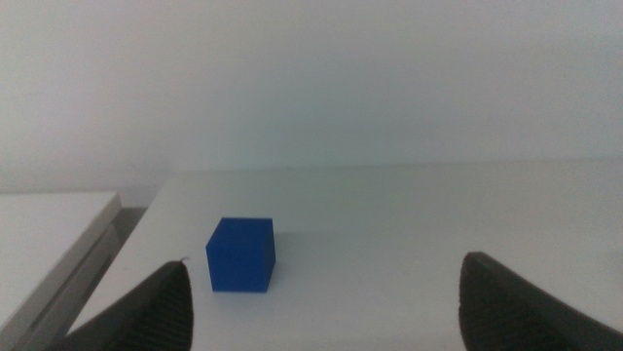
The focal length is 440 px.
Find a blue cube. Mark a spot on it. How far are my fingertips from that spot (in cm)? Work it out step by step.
Where the fingertips would meet: pixel (330, 283), depth ~ 11.9 cm
Blue cube: pixel (239, 254), depth ~ 38.7 cm
Forward = object depth - fingertip depth = 38.7 - 11.9 = 26.8 cm
Right of the fingertips ~ -7.1 cm
Down from the fingertips ~ 3.9 cm
Total distance = sqrt(forward**2 + right**2 + down**2) = sqrt(26.8**2 + (-7.1)**2 + 3.9**2) = 28.0 cm
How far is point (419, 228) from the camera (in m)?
0.494
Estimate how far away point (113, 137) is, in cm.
62.4
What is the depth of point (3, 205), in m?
0.578
